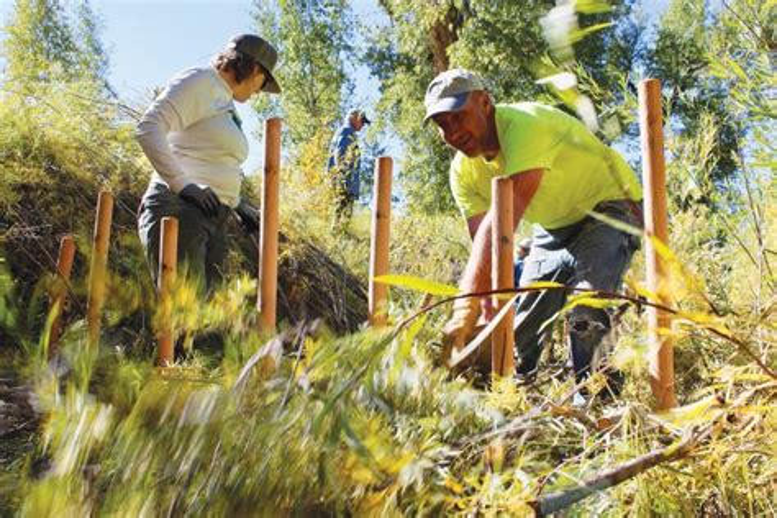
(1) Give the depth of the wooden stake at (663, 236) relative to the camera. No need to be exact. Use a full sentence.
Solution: The estimated depth of the wooden stake at (663, 236) from the camera is 2.6 meters.
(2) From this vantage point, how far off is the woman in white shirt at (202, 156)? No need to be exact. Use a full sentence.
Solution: The range from the camera to the woman in white shirt at (202, 156) is 4.0 meters.
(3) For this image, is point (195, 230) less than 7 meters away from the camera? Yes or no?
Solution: yes
